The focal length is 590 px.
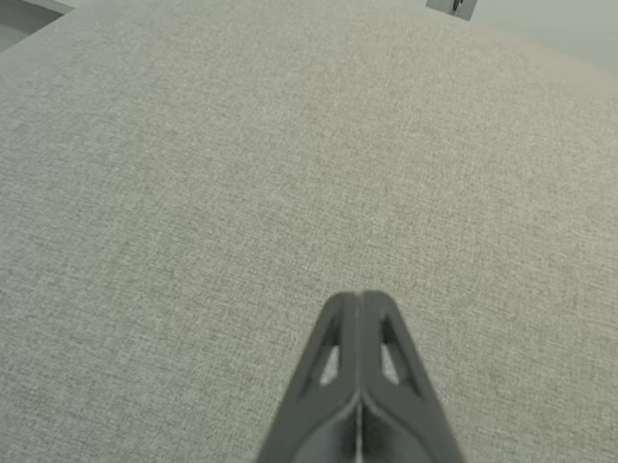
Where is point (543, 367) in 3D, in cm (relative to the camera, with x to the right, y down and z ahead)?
(9.4, 5.4, 22.5)

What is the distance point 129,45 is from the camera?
35.6cm

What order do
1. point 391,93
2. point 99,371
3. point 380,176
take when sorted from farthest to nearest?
point 391,93 → point 380,176 → point 99,371

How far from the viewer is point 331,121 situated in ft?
1.028

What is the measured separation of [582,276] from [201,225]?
0.172 metres

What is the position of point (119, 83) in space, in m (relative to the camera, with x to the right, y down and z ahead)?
(-0.100, -0.078, 0.320)

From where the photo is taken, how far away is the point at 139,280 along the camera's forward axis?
0.231 metres

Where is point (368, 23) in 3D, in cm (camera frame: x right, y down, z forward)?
(4.3, -14.8, 42.6)

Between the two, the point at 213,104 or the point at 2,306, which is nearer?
the point at 2,306

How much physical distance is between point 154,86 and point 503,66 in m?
0.239

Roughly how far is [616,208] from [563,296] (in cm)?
7.8

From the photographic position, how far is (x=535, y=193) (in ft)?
0.969

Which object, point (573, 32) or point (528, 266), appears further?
point (573, 32)

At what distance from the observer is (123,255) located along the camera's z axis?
238mm

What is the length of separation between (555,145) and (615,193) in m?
0.045

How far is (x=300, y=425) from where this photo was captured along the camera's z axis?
0.243 ft

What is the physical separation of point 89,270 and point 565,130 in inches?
10.93

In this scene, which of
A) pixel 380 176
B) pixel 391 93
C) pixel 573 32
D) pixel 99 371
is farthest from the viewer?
pixel 573 32

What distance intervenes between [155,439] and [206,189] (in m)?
0.114

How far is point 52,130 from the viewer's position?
0.287 m

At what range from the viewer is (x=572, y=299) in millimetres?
249

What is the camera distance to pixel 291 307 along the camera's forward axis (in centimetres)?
22.9

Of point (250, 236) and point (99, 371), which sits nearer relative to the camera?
point (99, 371)
